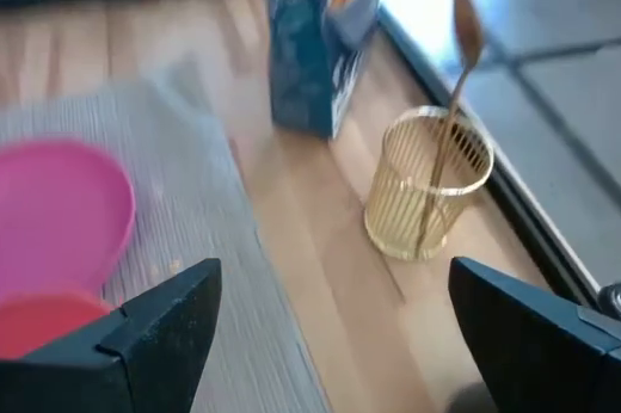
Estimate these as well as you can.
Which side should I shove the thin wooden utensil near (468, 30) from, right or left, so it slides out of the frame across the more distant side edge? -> right
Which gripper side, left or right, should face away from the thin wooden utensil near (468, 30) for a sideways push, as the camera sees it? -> left
